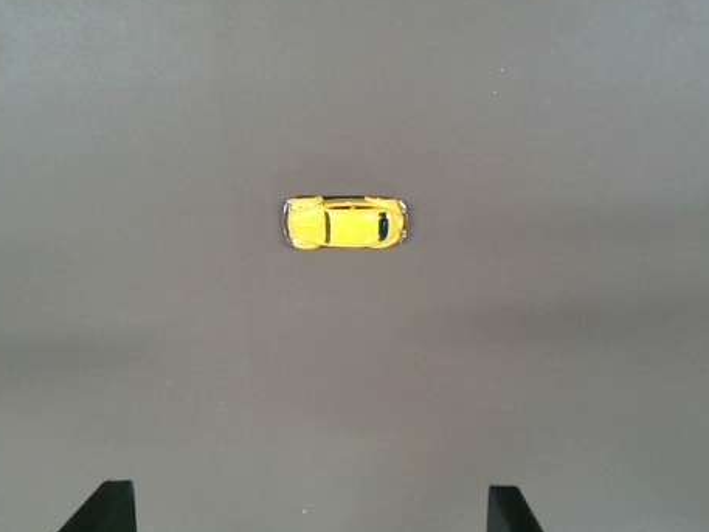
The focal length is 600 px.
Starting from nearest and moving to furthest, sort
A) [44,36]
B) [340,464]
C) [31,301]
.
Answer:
[44,36] < [31,301] < [340,464]

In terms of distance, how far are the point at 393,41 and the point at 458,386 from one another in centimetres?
34.0

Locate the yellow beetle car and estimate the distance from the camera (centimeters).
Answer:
[345,222], 53.0 centimeters

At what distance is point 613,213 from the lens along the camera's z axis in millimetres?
565

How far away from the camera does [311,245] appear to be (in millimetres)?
550

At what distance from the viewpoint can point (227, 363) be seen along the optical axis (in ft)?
1.987

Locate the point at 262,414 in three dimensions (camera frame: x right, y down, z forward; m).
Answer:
(-0.095, 0.155, 0.621)

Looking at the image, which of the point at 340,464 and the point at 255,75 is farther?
the point at 340,464

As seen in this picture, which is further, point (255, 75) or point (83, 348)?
point (83, 348)

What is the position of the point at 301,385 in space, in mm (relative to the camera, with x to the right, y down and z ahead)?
(-54, 122, 612)

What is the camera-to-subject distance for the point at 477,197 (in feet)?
1.842

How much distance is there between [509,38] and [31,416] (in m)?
0.599

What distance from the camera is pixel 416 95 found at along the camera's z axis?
537 mm

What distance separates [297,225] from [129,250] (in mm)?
168

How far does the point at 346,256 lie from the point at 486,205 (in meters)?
0.140

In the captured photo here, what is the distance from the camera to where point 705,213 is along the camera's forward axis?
56.5 cm

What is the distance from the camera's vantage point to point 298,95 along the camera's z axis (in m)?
0.537

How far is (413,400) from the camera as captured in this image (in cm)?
61.8
